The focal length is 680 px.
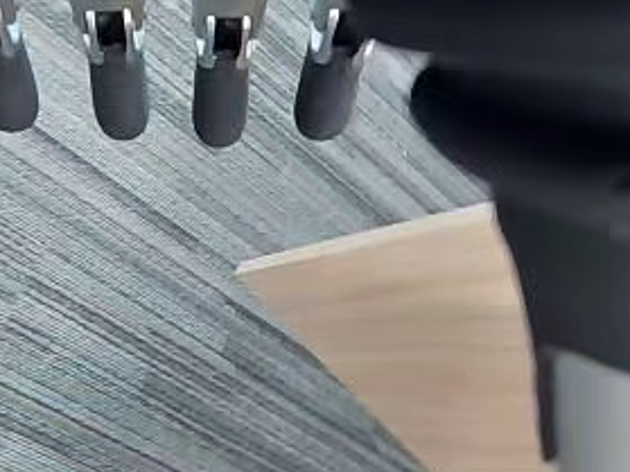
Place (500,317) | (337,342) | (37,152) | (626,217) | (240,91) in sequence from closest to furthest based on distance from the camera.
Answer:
(626,217) < (240,91) < (500,317) < (37,152) < (337,342)

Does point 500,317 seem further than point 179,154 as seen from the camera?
No

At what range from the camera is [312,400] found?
81.3cm

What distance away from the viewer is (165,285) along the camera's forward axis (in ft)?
2.307

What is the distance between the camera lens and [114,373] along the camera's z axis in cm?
64.5

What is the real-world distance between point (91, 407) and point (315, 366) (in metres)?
0.291

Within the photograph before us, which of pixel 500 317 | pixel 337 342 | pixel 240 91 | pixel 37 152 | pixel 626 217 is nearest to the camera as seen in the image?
pixel 626 217

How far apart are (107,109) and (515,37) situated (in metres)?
0.139

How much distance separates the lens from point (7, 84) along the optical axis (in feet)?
0.482

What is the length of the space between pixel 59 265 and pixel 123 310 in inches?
3.14

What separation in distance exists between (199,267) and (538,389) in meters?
0.688

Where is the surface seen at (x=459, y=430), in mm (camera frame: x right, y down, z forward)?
(144, 199, 733)

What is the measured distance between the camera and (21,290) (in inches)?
23.49

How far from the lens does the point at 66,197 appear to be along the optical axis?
0.643m

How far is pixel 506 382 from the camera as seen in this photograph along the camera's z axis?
0.624m

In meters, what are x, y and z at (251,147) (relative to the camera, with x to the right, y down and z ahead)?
(-0.076, -0.105, 0.817)

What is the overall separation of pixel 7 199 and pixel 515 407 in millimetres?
499

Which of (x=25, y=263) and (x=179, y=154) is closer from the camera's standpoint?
(x=25, y=263)

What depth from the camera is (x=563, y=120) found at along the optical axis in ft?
0.178

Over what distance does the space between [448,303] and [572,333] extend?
0.530 meters

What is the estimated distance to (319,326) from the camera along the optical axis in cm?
69.9

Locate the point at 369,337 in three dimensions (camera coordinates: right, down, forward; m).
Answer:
(0.050, 0.097, 0.669)

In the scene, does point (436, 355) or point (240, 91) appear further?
point (436, 355)
